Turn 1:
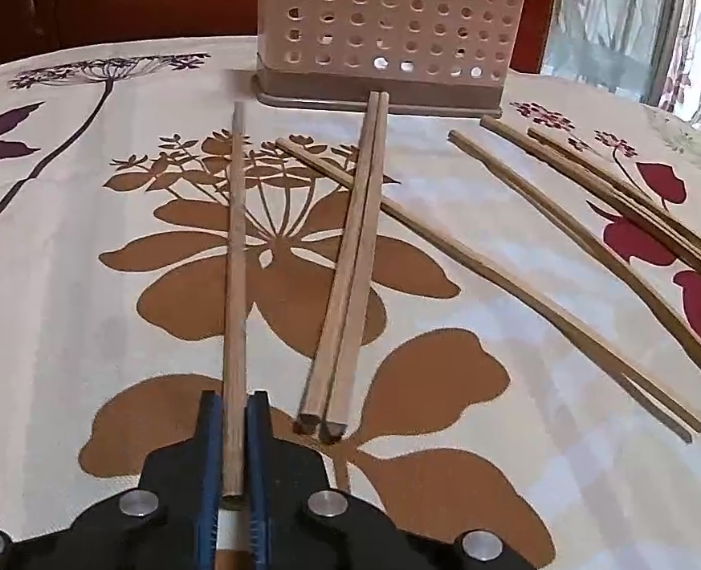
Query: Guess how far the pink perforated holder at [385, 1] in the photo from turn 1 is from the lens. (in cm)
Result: 27.0 centimetres
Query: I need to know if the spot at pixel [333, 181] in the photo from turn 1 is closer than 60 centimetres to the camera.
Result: yes
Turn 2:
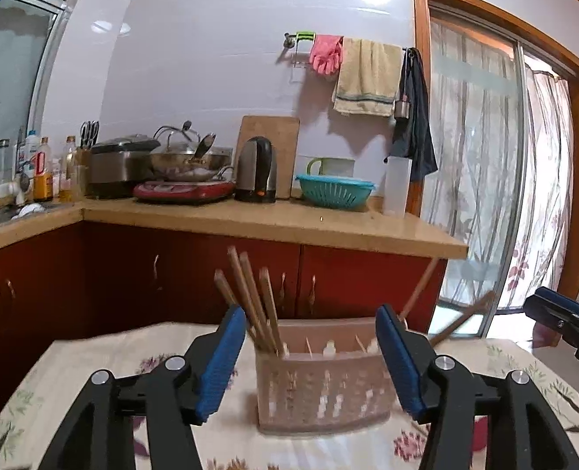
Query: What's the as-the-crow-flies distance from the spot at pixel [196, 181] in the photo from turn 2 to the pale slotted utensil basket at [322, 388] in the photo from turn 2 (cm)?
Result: 77.4 centimetres
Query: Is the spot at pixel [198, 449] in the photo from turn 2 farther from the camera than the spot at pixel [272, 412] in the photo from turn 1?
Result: yes
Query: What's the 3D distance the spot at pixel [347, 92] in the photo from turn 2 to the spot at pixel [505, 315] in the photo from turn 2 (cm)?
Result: 161.2 centimetres
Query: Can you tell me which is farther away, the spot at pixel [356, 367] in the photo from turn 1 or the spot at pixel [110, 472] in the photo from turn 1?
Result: the spot at pixel [356, 367] in the photo from turn 1
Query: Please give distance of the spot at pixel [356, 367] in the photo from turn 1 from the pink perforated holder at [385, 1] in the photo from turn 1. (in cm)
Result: 23.4 centimetres
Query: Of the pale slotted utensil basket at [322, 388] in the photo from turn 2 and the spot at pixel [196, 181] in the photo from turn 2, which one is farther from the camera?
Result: the spot at pixel [196, 181] in the photo from turn 2
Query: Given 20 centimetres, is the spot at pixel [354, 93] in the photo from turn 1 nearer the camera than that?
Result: no
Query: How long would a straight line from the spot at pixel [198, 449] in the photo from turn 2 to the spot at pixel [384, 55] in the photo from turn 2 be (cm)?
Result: 131.4 centimetres
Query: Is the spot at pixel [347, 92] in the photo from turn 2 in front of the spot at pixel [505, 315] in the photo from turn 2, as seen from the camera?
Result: yes
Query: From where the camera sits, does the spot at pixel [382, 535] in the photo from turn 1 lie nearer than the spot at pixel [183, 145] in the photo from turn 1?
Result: yes
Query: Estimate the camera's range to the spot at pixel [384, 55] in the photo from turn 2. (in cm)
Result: 90.5 centimetres
